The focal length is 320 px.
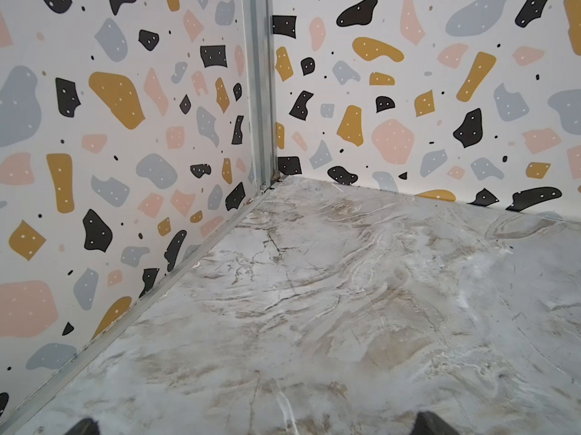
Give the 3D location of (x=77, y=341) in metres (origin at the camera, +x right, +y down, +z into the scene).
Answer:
(-0.223, 0.121, 0.298)

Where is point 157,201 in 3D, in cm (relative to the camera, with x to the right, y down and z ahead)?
(-16.3, -1.6, 37.6)

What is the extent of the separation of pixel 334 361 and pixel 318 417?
0.046m

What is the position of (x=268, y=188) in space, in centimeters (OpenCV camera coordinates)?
(-4.2, -4.4, 56.5)

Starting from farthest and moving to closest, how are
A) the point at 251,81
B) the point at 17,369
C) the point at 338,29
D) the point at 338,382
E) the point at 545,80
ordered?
the point at 251,81, the point at 338,29, the point at 545,80, the point at 17,369, the point at 338,382

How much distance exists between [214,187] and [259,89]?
0.529 ft

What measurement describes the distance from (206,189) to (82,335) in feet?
0.778

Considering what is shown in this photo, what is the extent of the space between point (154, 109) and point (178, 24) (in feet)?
0.313

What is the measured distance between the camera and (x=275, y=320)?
0.277 meters

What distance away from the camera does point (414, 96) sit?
0.461 m

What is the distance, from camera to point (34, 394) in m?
0.261

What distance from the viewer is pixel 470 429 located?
0.201 m

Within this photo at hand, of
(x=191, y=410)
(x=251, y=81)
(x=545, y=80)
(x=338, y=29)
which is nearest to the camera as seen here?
(x=191, y=410)

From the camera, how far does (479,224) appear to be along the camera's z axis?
1.333 ft

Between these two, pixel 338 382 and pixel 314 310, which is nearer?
pixel 338 382

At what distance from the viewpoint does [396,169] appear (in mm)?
508

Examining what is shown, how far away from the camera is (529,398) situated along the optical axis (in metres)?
0.221

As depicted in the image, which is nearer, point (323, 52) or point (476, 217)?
point (476, 217)

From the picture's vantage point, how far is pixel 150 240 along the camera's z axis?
374 millimetres

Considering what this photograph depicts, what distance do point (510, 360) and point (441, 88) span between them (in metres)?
0.321

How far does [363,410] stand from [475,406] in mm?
74

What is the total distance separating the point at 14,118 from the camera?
0.773ft

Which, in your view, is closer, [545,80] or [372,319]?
[372,319]
